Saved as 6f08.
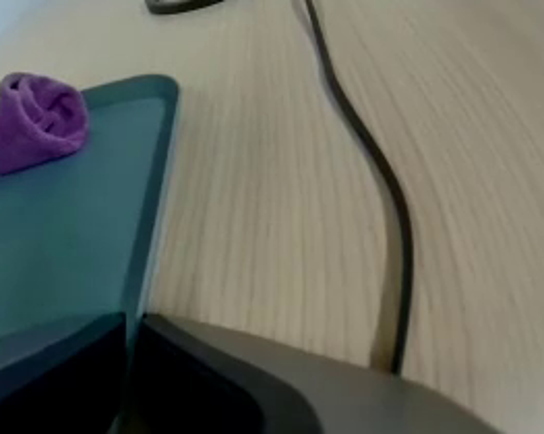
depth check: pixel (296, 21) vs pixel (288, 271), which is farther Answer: pixel (296, 21)
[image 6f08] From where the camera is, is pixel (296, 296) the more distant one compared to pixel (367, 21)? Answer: nope
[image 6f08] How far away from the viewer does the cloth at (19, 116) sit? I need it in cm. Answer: approximately 12.8 cm
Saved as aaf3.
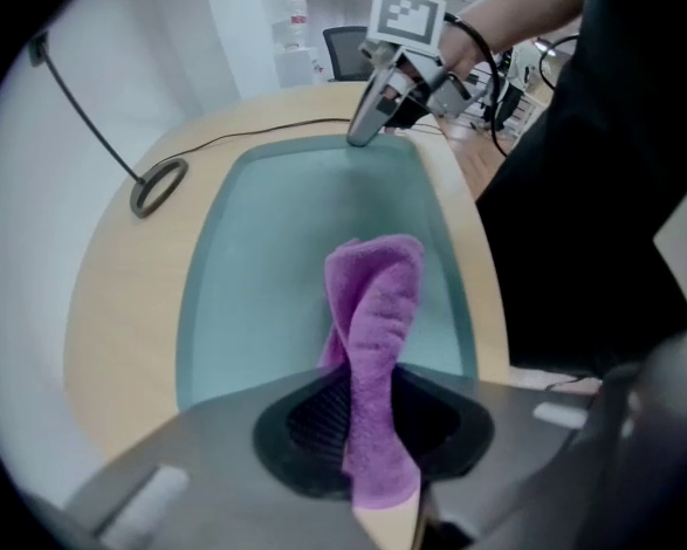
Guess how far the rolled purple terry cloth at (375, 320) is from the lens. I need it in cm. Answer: approximately 9.8 cm
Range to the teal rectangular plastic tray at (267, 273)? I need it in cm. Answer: approximately 14.3 cm
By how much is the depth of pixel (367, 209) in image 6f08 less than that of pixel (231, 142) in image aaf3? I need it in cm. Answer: 12.3 cm
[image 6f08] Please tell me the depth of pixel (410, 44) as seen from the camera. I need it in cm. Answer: approximately 18.8 cm
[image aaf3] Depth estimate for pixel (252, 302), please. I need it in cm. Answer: approximately 13.5 cm
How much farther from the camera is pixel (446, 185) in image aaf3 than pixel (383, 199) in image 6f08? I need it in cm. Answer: 3.4 cm
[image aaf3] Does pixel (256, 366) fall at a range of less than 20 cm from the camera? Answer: yep
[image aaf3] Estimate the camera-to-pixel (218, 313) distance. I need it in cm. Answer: approximately 13.3 cm
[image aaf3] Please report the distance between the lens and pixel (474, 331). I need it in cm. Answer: approximately 10.9 cm
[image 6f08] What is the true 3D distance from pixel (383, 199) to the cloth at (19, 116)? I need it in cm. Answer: approximately 18.7 cm
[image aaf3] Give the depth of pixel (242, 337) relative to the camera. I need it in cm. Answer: approximately 12.5 cm
